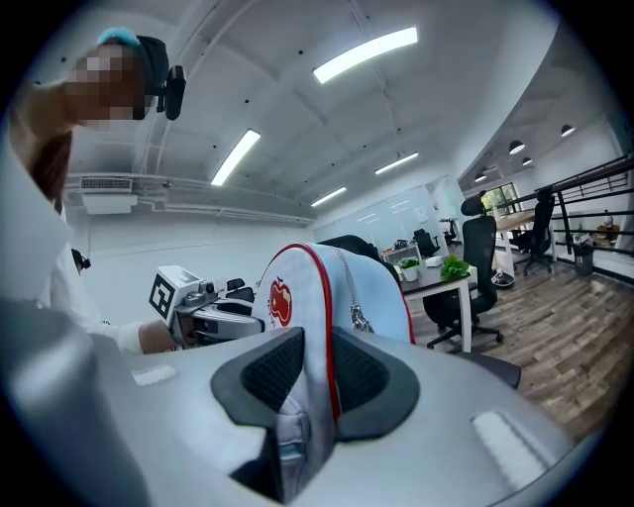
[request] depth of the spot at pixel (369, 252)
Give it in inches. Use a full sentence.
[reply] The spot at pixel (369, 252) appears at a camera distance of 20.6 in.
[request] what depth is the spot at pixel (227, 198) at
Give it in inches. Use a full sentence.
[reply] In camera coordinates, the spot at pixel (227, 198) has a depth of 126.9 in.
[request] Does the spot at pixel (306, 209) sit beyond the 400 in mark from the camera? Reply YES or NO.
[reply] NO.
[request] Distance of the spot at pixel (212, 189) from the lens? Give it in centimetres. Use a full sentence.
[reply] The spot at pixel (212, 189) lies at roughly 293.6 cm from the camera.
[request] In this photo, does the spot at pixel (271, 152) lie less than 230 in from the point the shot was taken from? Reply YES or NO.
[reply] YES.
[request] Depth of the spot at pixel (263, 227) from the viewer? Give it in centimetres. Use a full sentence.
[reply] The spot at pixel (263, 227) is at a depth of 431.9 cm.
